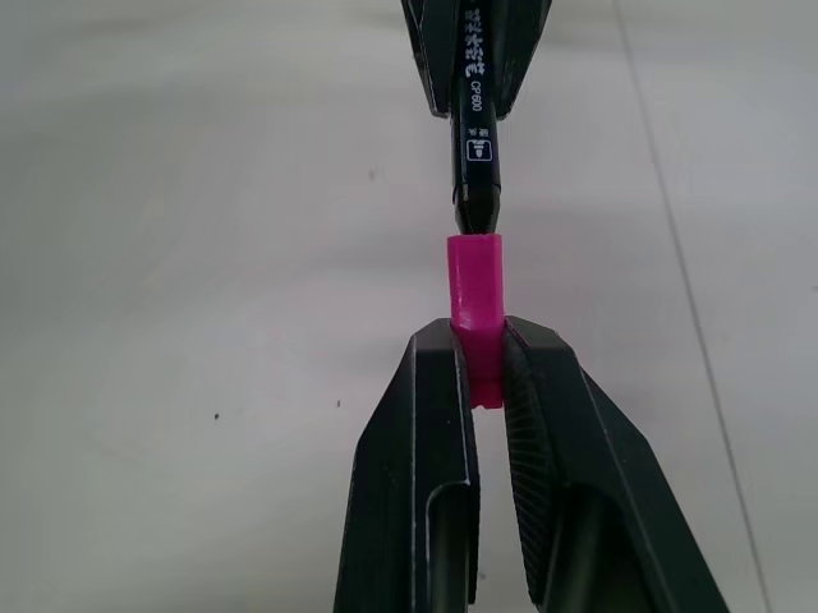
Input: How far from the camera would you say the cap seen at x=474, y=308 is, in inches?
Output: approx. 3.7 inches
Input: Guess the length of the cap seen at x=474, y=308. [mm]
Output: approx. 32 millimetres
